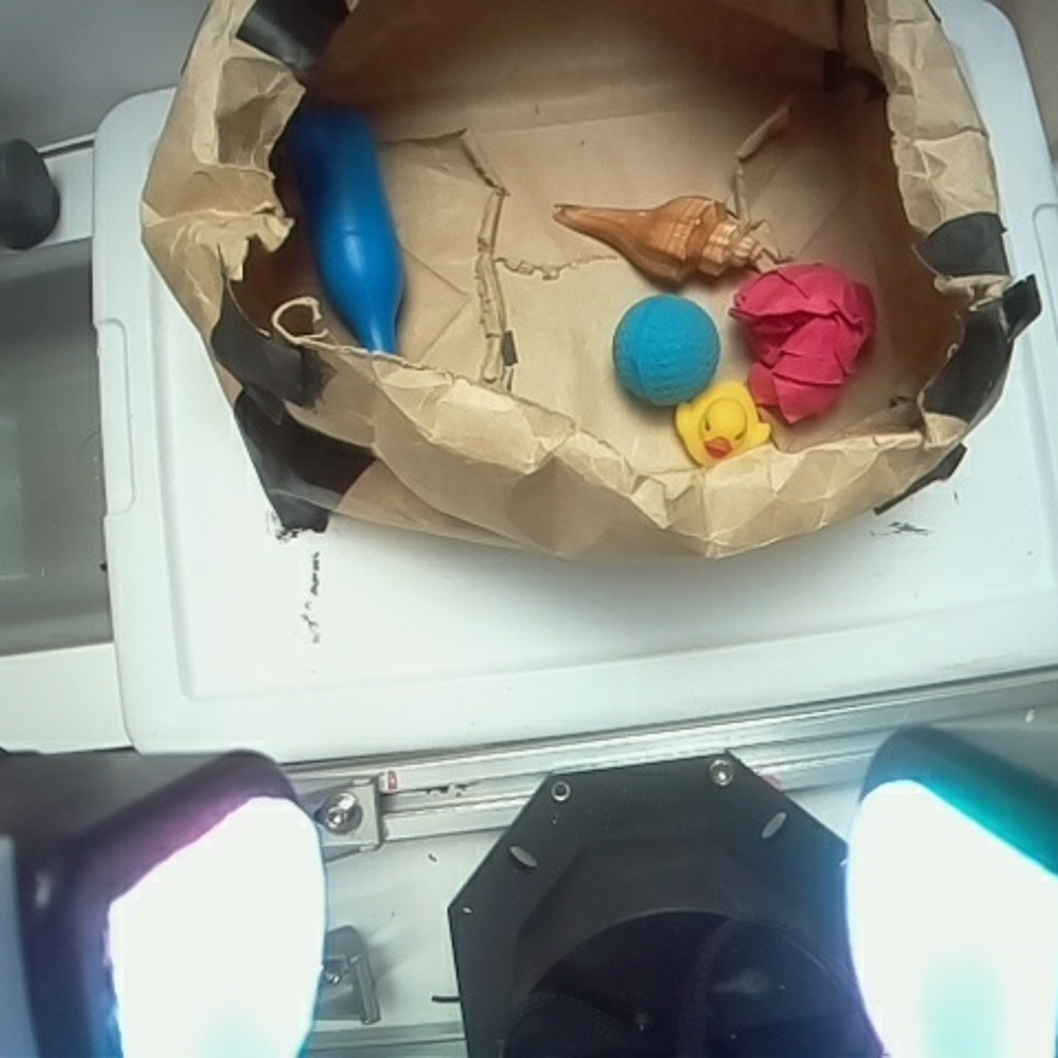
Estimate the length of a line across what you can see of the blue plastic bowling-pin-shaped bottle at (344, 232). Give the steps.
Actual span ≈ 3.3 cm
Edges: (312, 240), (394, 222)
Apparent span = √((394 - 312)² + (240 - 222)²) = 84 px
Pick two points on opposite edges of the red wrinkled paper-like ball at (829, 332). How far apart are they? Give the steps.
Actual span ≈ 4.7 cm
Edges: (750, 355), (875, 320)
Apparent span = √((875 - 750)² + (355 - 320)²) = 130 px
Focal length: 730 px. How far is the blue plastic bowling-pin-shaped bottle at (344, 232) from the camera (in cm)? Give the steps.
Distance = focal length × actual span / apparent span = 730 × 3.3 / 84 = 28.7 cm
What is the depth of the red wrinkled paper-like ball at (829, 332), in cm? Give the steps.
Distance = focal length × actual span / apparent span = 730 × 4.7 / 130 = 26.4 cm
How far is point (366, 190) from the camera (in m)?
0.287
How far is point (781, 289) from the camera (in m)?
0.264
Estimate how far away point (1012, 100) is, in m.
0.317
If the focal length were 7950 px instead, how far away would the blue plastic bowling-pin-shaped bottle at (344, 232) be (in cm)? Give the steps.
Distance = focal length × actual span / apparent span = 7950 × 3.3 / 84 = 312.3 cm
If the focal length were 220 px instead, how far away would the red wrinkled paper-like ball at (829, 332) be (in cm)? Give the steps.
Distance = focal length × actual span / apparent span = 220 × 4.7 / 130 = 8.0 cm
